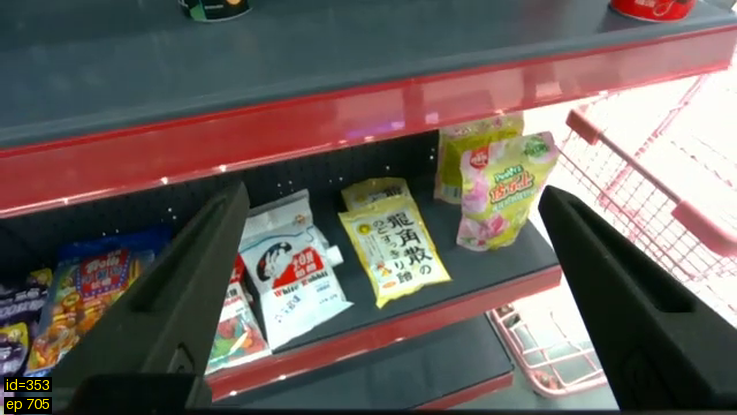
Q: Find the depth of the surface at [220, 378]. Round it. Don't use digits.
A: fifty-two centimetres
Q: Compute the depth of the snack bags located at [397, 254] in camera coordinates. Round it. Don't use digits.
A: sixty-two centimetres
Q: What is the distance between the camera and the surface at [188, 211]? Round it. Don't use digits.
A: sixty-six centimetres
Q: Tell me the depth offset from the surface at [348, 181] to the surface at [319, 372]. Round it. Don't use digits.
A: fifteen centimetres
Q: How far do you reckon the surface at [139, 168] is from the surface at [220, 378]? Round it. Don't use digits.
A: thirty-eight centimetres
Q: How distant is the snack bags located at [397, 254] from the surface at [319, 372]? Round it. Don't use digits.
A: forty-four centimetres
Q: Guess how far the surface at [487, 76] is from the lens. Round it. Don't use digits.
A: twenty-eight centimetres
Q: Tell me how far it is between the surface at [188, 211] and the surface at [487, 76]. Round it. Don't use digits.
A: fifty-six centimetres
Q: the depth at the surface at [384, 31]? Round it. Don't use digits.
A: thirty centimetres
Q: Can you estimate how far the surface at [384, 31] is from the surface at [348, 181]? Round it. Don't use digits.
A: forty-five centimetres
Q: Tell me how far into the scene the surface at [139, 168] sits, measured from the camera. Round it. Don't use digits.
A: twenty-four centimetres
